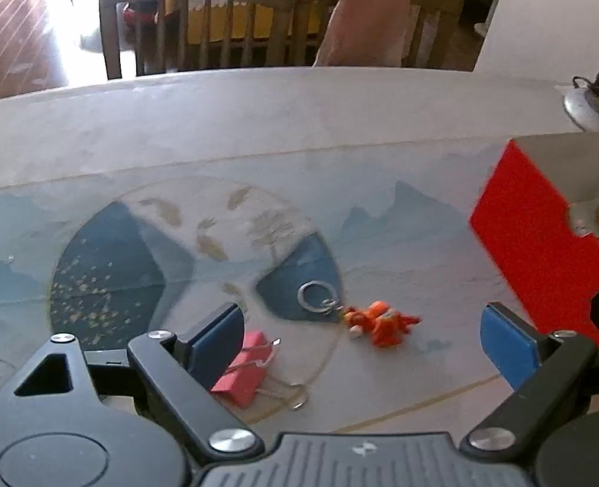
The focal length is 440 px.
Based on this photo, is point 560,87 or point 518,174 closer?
point 518,174

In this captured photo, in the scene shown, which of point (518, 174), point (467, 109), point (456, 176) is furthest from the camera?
point (467, 109)

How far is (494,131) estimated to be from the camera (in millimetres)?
534

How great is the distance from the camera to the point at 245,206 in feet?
1.319

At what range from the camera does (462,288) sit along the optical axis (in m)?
0.364

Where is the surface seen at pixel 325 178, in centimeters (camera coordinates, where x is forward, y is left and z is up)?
(43.8, -2.6, 6.4)

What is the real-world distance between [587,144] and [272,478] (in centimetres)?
45.8

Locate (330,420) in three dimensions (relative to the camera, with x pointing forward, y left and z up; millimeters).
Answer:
(282, -18, -119)

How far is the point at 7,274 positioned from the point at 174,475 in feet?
1.167

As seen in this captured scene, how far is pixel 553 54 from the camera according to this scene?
898 millimetres

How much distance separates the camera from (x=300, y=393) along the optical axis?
29.3 centimetres

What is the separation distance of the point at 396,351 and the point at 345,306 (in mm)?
54

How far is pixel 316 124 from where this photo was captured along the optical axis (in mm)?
496

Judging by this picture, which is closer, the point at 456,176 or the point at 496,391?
the point at 496,391

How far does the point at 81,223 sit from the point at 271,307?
190mm

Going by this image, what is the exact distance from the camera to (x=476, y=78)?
0.632 m

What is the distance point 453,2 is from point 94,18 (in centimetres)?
230.4

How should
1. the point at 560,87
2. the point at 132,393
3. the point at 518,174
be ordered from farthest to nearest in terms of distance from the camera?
the point at 560,87 → the point at 518,174 → the point at 132,393

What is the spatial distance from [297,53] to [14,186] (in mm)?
757

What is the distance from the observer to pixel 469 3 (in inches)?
114.39

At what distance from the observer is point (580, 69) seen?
0.828 metres

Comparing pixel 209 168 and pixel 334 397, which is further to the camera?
pixel 209 168

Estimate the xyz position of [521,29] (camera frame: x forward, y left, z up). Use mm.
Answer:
(977, -581, 567)
